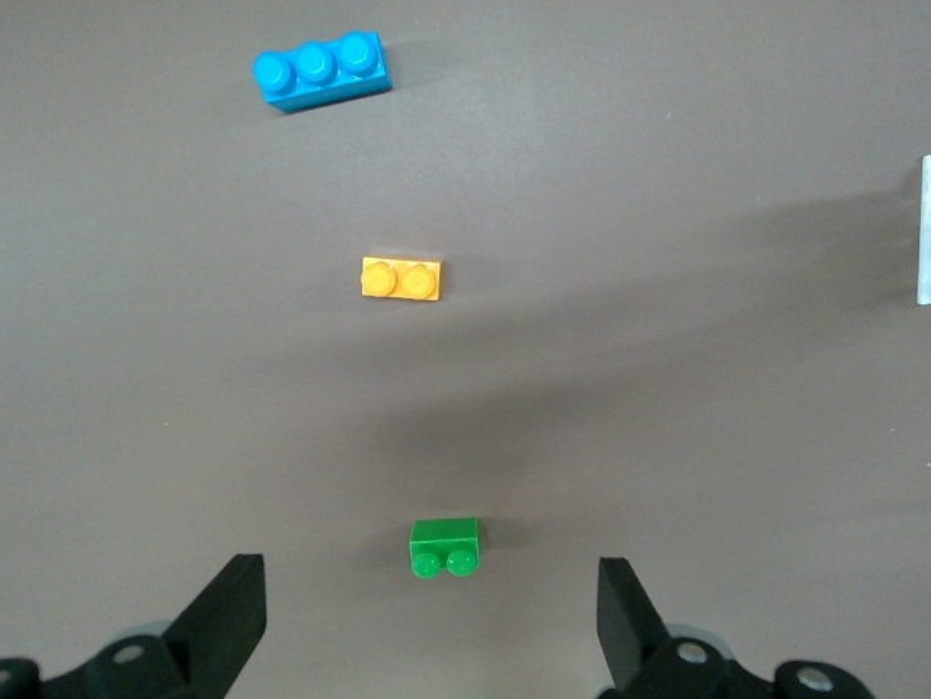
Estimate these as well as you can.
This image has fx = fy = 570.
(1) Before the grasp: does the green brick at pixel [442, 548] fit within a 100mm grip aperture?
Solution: Yes.
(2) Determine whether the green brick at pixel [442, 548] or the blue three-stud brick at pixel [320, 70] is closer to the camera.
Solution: blue three-stud brick
